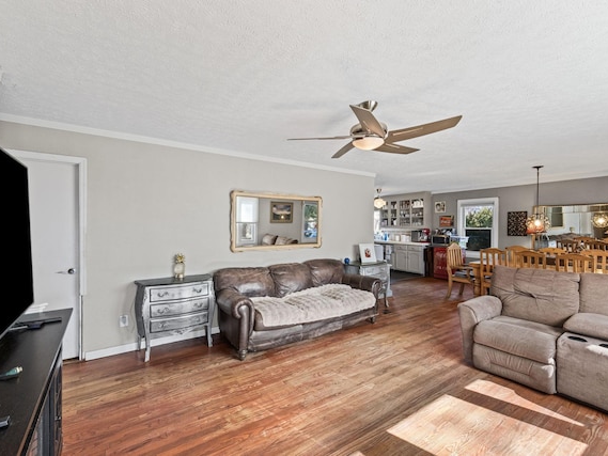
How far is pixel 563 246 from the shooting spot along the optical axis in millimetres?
5822

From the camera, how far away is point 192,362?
10.1 ft

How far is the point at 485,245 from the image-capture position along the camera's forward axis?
7.54 meters

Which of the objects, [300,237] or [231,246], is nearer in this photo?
[231,246]

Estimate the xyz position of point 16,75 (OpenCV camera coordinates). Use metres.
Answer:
(-1.97, -1.05, 1.98)

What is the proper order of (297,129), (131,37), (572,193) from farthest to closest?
(572,193) > (297,129) > (131,37)

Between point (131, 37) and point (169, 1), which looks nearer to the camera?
point (169, 1)

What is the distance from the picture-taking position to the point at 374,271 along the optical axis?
17.3 ft

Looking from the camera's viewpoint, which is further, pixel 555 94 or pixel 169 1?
pixel 555 94

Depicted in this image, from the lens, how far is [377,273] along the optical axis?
17.4 ft

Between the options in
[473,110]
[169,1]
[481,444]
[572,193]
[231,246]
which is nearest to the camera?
[169,1]

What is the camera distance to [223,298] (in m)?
3.41

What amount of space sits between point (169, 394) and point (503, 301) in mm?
3574

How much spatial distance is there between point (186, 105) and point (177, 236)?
170cm

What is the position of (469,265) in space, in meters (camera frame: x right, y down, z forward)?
(3.13, 0.71, 5.70)

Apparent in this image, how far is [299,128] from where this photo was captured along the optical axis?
3.07m

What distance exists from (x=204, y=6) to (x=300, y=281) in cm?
350

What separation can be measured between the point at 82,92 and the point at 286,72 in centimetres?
162

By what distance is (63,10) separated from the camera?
1.39m

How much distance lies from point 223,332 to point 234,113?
2541 millimetres

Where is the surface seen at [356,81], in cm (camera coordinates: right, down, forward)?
(36, -102, 208)

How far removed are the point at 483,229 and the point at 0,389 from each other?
8647 mm

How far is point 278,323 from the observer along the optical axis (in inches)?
129
